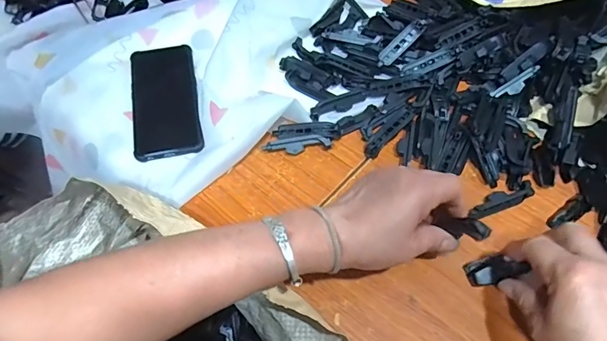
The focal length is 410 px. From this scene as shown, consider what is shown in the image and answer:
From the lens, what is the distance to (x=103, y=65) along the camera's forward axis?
498mm

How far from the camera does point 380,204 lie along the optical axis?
1.019ft

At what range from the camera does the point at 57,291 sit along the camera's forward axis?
251mm

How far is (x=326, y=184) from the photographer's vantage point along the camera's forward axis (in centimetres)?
43.3

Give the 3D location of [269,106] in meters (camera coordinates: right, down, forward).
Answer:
(-0.036, -0.068, 0.436)

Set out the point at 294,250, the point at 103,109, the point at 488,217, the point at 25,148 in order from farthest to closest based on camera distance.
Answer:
the point at 25,148 → the point at 103,109 → the point at 488,217 → the point at 294,250

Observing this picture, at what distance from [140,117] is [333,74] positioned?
9.20 inches

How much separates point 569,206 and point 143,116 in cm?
46.9

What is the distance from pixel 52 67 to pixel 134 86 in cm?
11.5

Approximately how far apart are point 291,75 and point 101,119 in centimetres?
22.7

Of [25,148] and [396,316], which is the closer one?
[396,316]

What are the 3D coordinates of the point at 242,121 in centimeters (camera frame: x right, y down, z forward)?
(-6.4, -5.0, 42.7)

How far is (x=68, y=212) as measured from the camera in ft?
1.259

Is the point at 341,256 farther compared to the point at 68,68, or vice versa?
the point at 68,68

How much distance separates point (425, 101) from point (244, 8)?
0.244m

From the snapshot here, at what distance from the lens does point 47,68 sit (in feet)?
1.669

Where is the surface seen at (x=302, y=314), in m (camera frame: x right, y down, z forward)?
(-0.001, 0.114, 0.324)

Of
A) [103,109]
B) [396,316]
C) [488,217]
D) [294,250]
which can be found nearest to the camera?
[294,250]

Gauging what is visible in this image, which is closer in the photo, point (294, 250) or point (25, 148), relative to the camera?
point (294, 250)

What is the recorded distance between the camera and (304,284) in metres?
0.375

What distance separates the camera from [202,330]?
49.7 centimetres

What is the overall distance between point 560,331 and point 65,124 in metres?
0.530

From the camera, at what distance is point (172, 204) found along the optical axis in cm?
41.9
